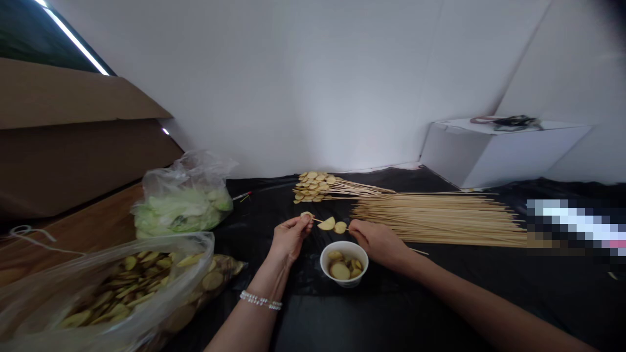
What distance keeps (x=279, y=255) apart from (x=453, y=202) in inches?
17.75

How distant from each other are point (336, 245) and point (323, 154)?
48.7cm

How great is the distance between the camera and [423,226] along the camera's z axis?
0.349 m

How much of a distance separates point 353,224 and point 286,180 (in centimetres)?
44.8

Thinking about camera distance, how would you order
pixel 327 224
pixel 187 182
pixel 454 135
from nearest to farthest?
1. pixel 327 224
2. pixel 187 182
3. pixel 454 135

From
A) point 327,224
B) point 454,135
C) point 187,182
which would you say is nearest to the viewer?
point 327,224

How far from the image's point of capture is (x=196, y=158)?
41.3 cm

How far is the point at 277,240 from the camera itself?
0.291 meters

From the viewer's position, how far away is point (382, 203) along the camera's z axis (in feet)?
1.413

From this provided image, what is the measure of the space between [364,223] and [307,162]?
0.453 meters

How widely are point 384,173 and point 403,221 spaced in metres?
0.311

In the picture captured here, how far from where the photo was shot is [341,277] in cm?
24.7

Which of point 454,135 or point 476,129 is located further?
point 454,135

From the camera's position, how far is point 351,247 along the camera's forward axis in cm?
26.9

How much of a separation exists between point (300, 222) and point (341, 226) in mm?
87

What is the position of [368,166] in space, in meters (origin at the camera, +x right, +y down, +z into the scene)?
(0.224, -0.073, 0.688)

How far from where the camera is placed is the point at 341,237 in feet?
1.182

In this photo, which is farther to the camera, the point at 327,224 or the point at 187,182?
the point at 187,182

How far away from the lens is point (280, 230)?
0.312 meters

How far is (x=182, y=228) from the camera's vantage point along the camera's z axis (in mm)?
356

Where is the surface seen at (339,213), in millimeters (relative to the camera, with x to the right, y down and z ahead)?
(60, 132, 437)

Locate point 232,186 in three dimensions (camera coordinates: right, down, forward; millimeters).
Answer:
(-365, 46, 648)
